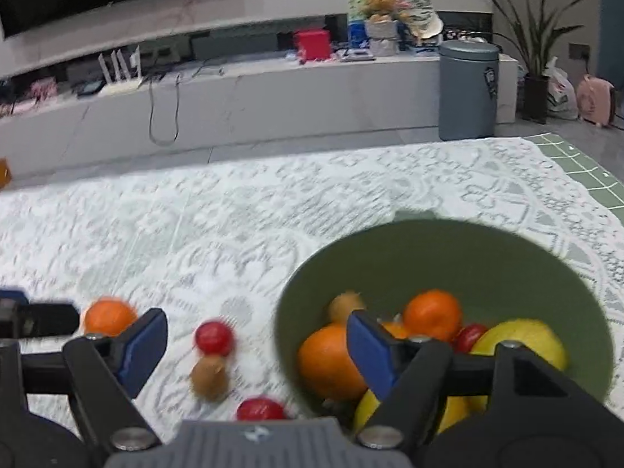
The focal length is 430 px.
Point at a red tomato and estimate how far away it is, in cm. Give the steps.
Position in the image: (215, 339)
Endpoints: (194, 336), (234, 339)
Size in the image = √((234 - 194)² + (339 - 336)²) = 40 px
Real size ≈ 3.0 cm
Distance from the camera = focal length · real size / size in the image = 430 · 3.0 / 40 = 32.2 cm
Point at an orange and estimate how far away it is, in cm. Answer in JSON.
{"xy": [328, 370], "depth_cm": 21.9}
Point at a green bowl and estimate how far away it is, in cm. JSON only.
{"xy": [500, 278], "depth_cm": 26.4}
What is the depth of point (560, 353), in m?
0.19
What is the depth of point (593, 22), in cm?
160.7
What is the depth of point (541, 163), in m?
0.50
